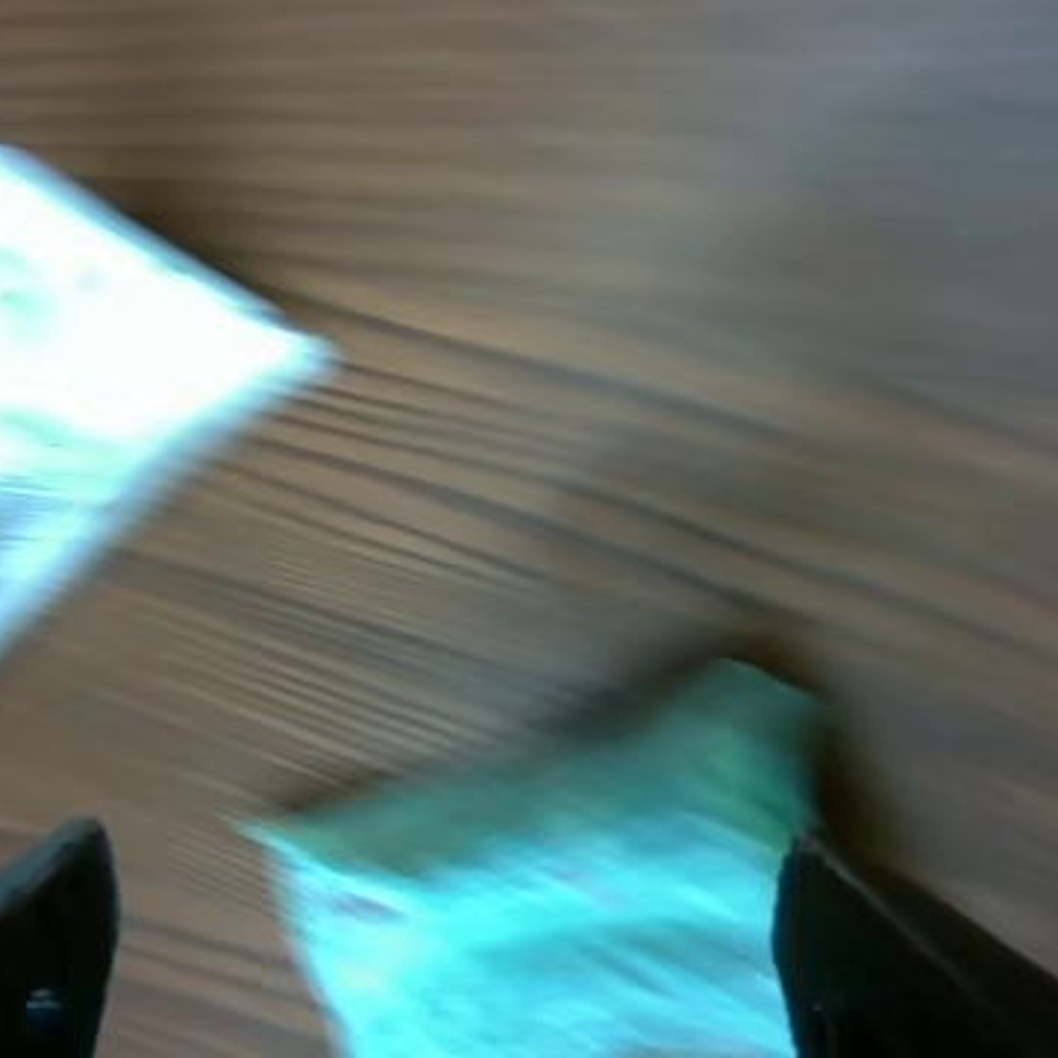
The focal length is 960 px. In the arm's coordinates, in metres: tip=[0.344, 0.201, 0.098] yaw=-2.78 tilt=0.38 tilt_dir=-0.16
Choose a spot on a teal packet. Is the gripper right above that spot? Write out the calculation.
Teal packet: at (530, 894)
Where the gripper would land: (617, 582)
Offset right in the picture: about -0.009 m
Offset up in the picture: about -0.055 m
Picture right, in the arm's axes = (cos(yaw), sin(yaw)) = (cos(-2.78), sin(-2.78)) = (-0.935, -0.354)
Picture up, in the arm's axes = (-sin(yaw), cos(yaw)) = (0.354, -0.935)
Move = offset right * picture right + offset up * picture up = -0.009 * (-0.935, -0.354) + (-0.055) * (0.354, -0.935) = (-0.011, 0.055) m
Goal = tip + move = (0.344, 0.201) + (-0.011, 0.055) = (0.333, 0.256) m
Length of the move = sqrt((-0.011)^2 + 0.055^2) = 0.056 m
Lined up (within 0.02 m)? 0.056 >= 0.02, so no
